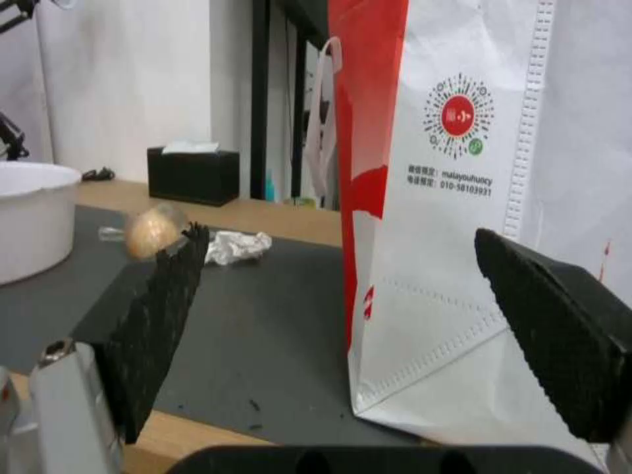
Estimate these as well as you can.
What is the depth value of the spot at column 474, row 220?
0.233 m
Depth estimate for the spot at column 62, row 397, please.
0.062 m
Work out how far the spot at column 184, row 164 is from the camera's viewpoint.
0.788 m
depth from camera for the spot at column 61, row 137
0.984 m
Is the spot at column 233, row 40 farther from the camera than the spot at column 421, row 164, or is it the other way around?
The spot at column 233, row 40
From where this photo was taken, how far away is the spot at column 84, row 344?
0.071 m
